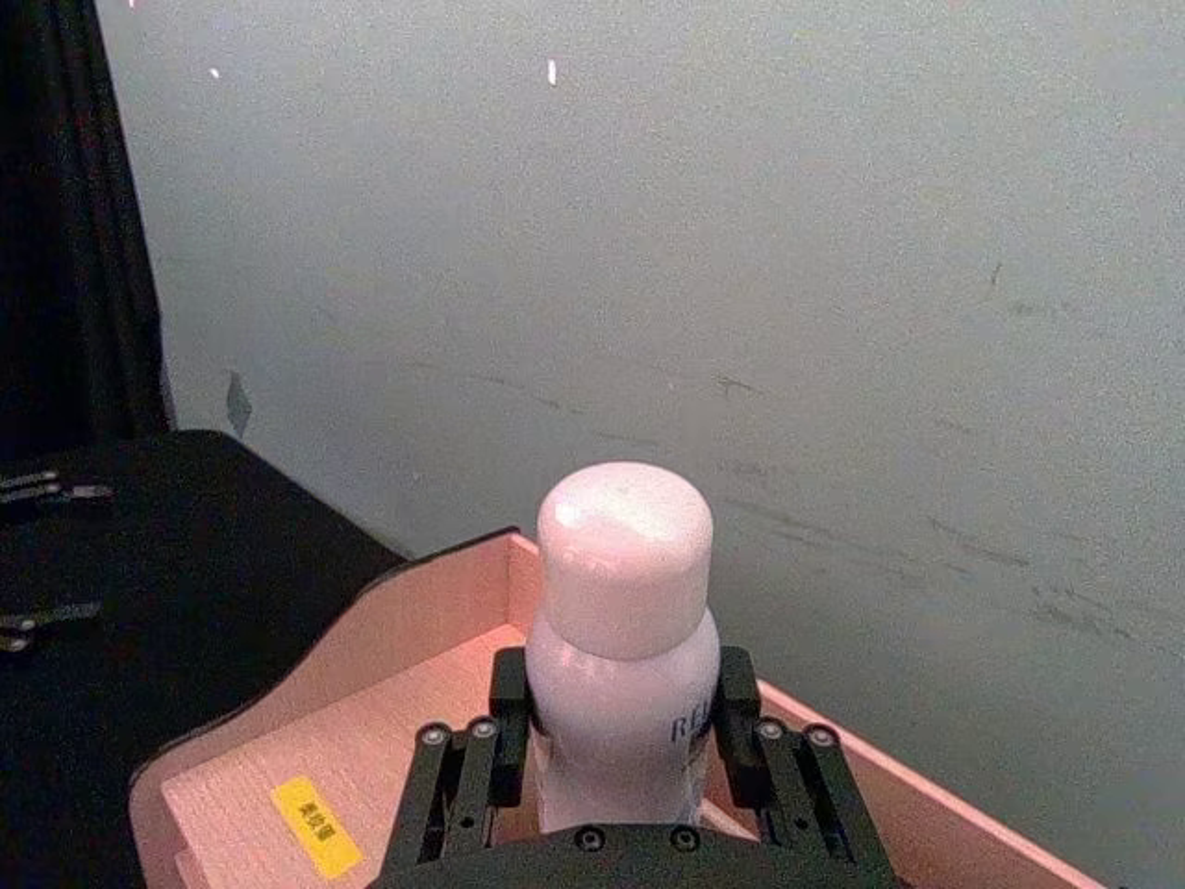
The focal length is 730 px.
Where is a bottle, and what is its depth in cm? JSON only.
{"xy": [623, 643], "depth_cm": 13.1}
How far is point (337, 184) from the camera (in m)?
0.551
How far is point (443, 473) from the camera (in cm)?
55.1
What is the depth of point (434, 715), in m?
0.325
